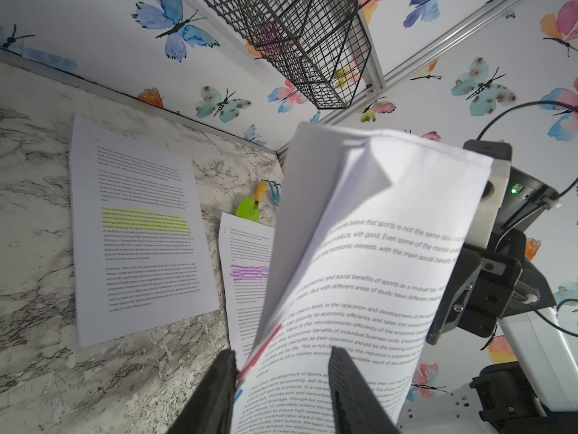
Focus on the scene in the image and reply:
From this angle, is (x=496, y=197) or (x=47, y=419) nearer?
(x=496, y=197)

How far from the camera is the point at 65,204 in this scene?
30.0 cm

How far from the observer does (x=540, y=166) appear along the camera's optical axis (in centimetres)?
62.8

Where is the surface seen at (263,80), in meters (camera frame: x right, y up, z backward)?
(-0.064, 0.309, -0.591)

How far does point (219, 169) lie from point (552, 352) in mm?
612

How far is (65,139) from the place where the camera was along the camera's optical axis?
0.328 metres

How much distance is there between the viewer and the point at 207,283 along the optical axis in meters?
0.438

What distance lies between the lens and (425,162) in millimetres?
109

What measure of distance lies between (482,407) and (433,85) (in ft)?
2.425

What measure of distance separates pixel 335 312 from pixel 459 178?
0.085 m

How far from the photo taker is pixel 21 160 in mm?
280

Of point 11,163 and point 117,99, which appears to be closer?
point 11,163

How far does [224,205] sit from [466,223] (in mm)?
497

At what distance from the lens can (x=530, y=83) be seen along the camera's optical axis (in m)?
0.638

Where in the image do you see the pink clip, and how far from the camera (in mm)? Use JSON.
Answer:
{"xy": [251, 362], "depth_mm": 110}

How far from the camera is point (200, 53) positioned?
1.494 feet

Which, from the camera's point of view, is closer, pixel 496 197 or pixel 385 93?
pixel 496 197

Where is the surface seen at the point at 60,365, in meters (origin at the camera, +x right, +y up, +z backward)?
(-0.242, -0.147, -0.243)
